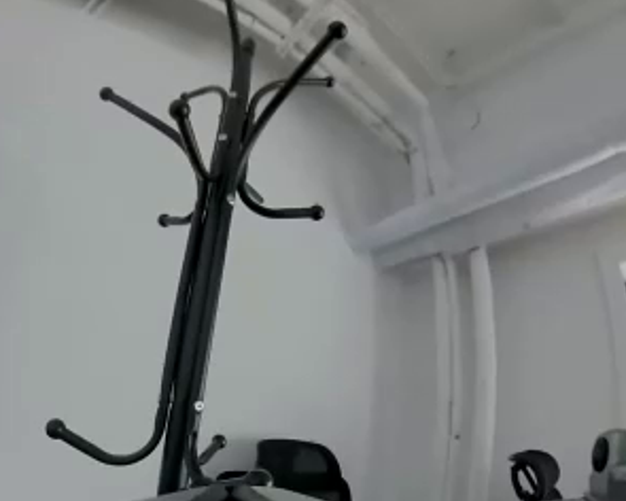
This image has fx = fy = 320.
In camera coordinates, the surface at (327, 359) has a depth of 135 cm.
The vector from the surface at (349, 406) to the surface at (242, 294) has a length of 72 cm.
Of the surface at (242, 294) and the surface at (467, 253), the one with the larger depth is the surface at (467, 253).
Along the camera's viewing axis, the surface at (349, 406) is 136 cm out.
